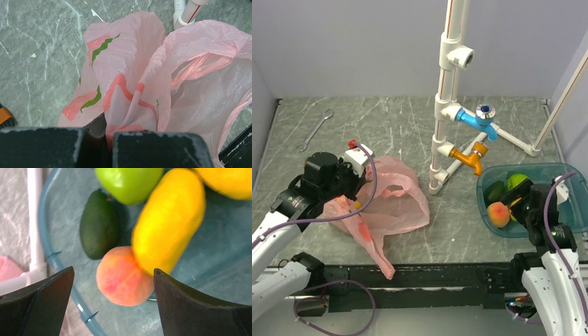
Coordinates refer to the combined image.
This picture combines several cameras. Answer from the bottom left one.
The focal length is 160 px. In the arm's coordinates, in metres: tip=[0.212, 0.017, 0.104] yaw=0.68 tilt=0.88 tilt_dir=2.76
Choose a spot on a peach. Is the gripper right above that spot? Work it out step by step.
Peach: pixel (123, 278)
Where the gripper would land: (130, 262)
Error right in the picture ≈ -0.005 m
Error up in the picture ≈ -0.017 m
Picture right, in the arm's axes = (cos(yaw), sin(yaw)) = (cos(0.68), sin(0.68)) = (0.778, 0.629)
Picture up, in the arm's axes = (-sin(yaw), cos(yaw)) = (-0.629, 0.778)
Move = error right · picture right + error up · picture up = -0.005 · (0.778, 0.629) + (-0.017) · (-0.629, 0.778) = (0.007, -0.016) m
New position = tip + move = (0.212, 0.017) + (0.007, -0.016) = (0.219, 0.001) m
Length of the move = √(0.007² + (-0.016)²) = 0.017 m
Lined up (within 0.02 m)? 0.017 < 0.02, so yes
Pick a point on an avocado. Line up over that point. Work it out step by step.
Avocado: pixel (99, 224)
Where the gripper would land: (130, 262)
Error right in the picture ≈ -0.050 m
Error up in the picture ≈ 0.045 m
Picture right, in the arm's axes = (cos(yaw), sin(yaw)) = (cos(0.68), sin(0.68)) = (0.778, 0.629)
Picture up, in the arm's axes = (-sin(yaw), cos(yaw)) = (-0.629, 0.778)
Move = error right · picture right + error up · picture up = -0.050 · (0.778, 0.629) + 0.045 · (-0.629, 0.778) = (-0.067, 0.004) m
New position = tip + move = (0.212, 0.017) + (-0.067, 0.004) = (0.145, 0.021) m
Length of the move = √((-0.067)² + 0.004²) = 0.067 m
Lined up already (within 0.02 m)? 0.067 ≥ 0.02, so no
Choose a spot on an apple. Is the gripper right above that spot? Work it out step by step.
Apple: pixel (128, 181)
Where the gripper would land: (130, 262)
Error right in the picture ≈ 0.001 m
Error up in the picture ≈ 0.088 m
Picture right, in the arm's axes = (cos(yaw), sin(yaw)) = (cos(0.68), sin(0.68)) = (0.778, 0.629)
Picture up, in the arm's axes = (-sin(yaw), cos(yaw)) = (-0.629, 0.778)
Move = error right · picture right + error up · picture up = 0.001 · (0.778, 0.629) + 0.088 · (-0.629, 0.778) = (-0.055, 0.069) m
New position = tip + move = (0.212, 0.017) + (-0.055, 0.069) = (0.157, 0.086) m
Length of the move = √((-0.055)² + 0.069²) = 0.088 m
Lined up (within 0.02 m)? 0.088 ≥ 0.02, so no
